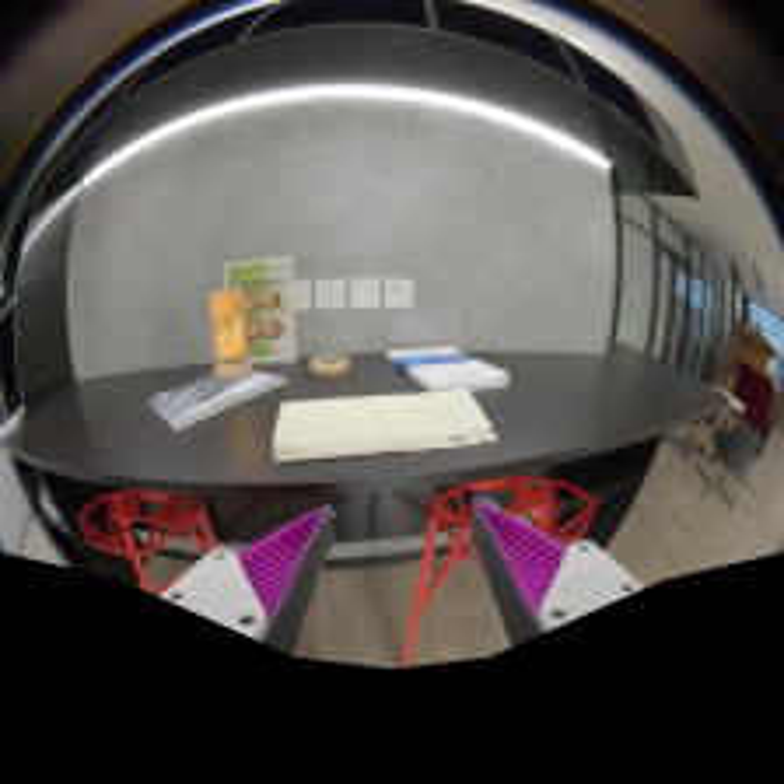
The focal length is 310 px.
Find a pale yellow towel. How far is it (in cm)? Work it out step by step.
Pixel: (330, 428)
Endpoints: (276, 433), (481, 414)
Apparent span = √((481 - 276)² + (433 - 414)²) = 206 px
Physical span ≈ 34.6 cm
Distance = focal length · physical span / apparent span = 310 · 34.6 / 206 = 52.1 cm
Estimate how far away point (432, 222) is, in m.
0.84
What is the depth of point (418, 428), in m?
0.49
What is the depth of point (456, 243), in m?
0.87
